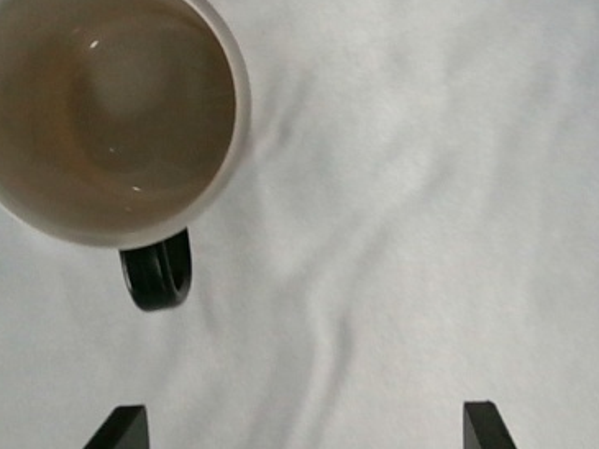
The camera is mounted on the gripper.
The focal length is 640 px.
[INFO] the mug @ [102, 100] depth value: 28.5 centimetres.
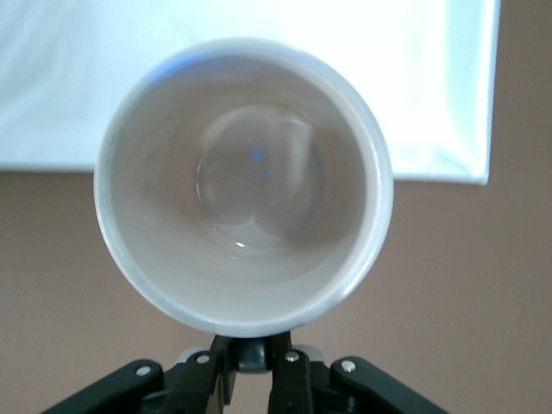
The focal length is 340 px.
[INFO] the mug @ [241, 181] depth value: 18.2 centimetres.
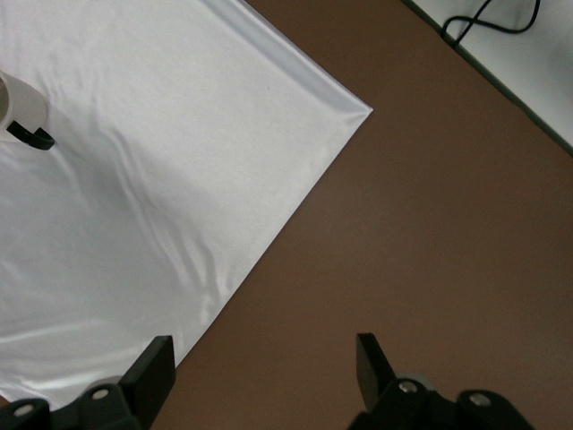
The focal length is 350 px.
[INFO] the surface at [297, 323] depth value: 56.8 centimetres.
